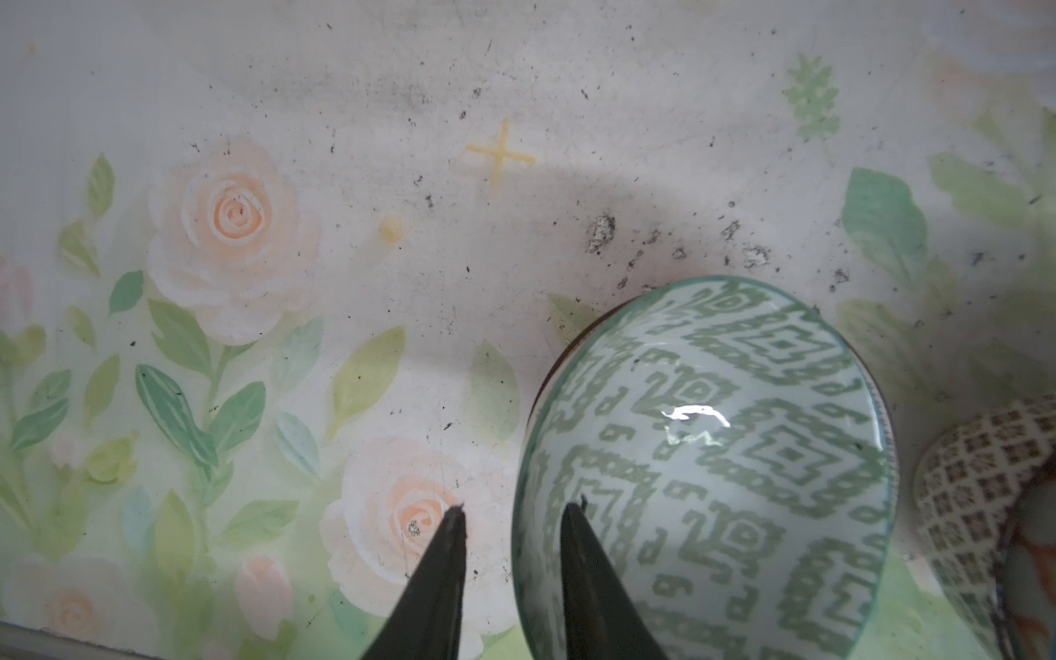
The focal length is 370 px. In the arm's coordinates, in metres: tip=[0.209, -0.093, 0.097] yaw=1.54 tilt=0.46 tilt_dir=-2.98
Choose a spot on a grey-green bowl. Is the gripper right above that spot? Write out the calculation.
Grey-green bowl: pixel (703, 457)
Where the gripper would land: (512, 529)
Gap right in the image ≈ 0.066 m
Gap up in the image ≈ 0.003 m
Image right, in the arm's axes = (cos(yaw), sin(yaw)) = (cos(1.54), sin(1.54)) = (0.031, 1.000)
Image up, in the arm's axes = (-sin(yaw), cos(yaw)) = (-1.000, 0.031)
Move = gap right · image right + gap up · image up = 0.066 · (0.031, 1.000) + 0.003 · (-1.000, 0.031) = (-0.001, 0.066) m
New position = tip + move = (0.209, -0.093) + (-0.001, 0.066) = (0.208, -0.027) m
Length of the move = √((-0.001)² + 0.066²) = 0.066 m
Lined up (within 0.02 m)? 0.066 ≥ 0.02, so no
